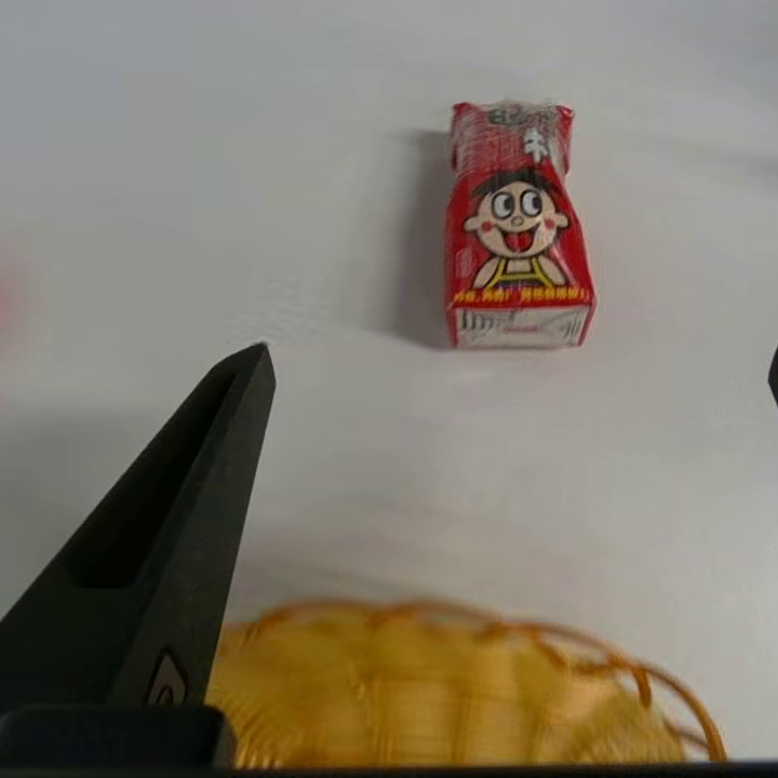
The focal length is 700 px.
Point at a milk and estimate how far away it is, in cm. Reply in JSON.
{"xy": [519, 227], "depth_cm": 22.9}
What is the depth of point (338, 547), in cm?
25.2
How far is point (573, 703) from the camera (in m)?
0.22
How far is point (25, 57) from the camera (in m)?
0.30
